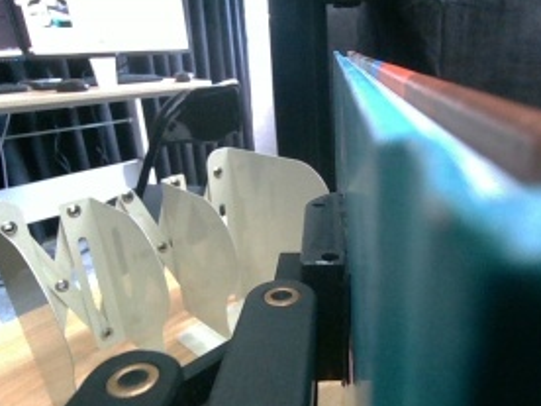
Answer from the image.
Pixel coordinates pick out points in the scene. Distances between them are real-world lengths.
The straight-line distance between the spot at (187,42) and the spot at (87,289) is 1.91 m.
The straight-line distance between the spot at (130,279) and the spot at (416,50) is 1.35 m.
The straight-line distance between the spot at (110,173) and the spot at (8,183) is 0.41 m.
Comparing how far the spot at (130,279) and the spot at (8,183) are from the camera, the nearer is the spot at (130,279).
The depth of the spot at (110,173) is 2.01 m.
